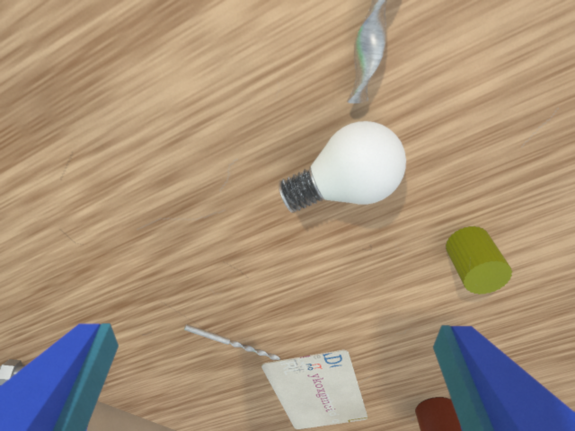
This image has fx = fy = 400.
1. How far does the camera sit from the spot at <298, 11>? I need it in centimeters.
12.6
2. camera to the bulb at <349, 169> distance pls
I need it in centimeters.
13.0
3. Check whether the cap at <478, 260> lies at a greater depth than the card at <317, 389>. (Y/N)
N
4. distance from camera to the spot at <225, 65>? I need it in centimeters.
13.6
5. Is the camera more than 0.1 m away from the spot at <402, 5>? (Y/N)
Y
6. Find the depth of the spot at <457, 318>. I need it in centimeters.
21.8
